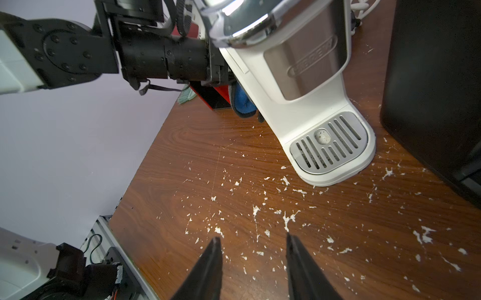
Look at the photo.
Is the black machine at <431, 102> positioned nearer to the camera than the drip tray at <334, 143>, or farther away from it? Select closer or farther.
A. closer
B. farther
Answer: A
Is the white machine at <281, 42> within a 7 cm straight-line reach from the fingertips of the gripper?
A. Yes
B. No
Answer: B
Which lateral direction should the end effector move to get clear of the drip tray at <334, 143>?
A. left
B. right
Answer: A
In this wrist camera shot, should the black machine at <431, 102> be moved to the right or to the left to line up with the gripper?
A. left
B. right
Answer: A
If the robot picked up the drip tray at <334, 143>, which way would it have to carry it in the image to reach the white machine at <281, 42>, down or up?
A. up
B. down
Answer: A
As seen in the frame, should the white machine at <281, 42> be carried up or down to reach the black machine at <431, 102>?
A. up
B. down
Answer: B
